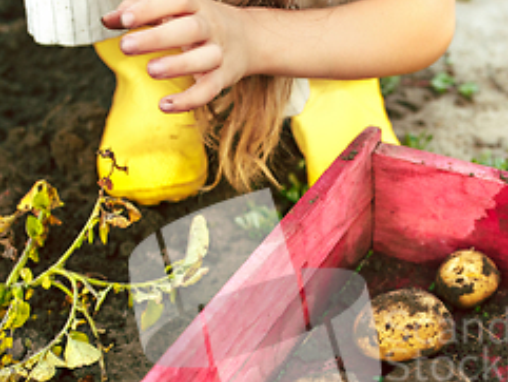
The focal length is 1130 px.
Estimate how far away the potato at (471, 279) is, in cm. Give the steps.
Endpoints: (435, 280), (500, 280)
Actual size ≈ 5.2 cm
Apparent size = 500 - 435 = 65 px
Distance = focal length · actual size / apparent size = 1130 · 5.2 / 65 = 90.4 cm
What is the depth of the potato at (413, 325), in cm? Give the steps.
Endpoints: (373, 326), (454, 326)
Actual size ≈ 6.2 cm
Apparent size = 454 - 373 = 81 px
Distance = focal length · actual size / apparent size = 1130 · 6.2 / 81 = 86.5 cm
